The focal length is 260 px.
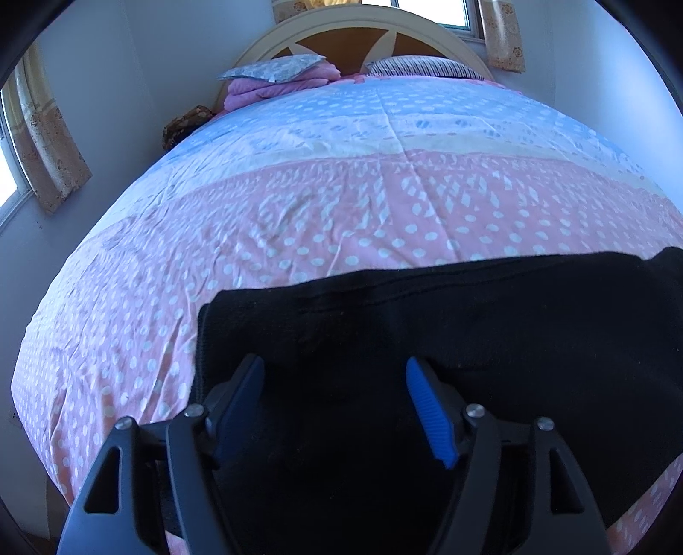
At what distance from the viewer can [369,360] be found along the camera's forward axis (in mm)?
110

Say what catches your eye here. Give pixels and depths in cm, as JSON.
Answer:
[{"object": "bed", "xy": [299, 205], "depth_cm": 23.4}, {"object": "black pants", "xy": [427, 308], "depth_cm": 11.4}]

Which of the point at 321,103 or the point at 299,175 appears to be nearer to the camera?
the point at 299,175

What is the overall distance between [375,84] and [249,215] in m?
0.894

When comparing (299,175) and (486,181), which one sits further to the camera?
(299,175)

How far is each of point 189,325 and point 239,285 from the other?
46 mm

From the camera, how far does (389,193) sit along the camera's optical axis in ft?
0.726

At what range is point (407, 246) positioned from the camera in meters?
0.172

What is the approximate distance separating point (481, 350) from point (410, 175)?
0.196 metres

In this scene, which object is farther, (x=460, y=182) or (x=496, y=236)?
(x=460, y=182)

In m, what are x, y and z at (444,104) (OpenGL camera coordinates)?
(0.253, 0.425, -0.445)

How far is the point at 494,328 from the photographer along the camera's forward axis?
100 millimetres

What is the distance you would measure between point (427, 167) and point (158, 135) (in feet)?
6.278

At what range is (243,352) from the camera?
116mm

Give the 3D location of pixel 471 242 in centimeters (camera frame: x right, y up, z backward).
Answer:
(9.3, 3.2, -15.7)

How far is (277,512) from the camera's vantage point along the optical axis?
7.6 centimetres

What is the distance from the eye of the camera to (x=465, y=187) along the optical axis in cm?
20.3

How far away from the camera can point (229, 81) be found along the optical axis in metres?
1.169
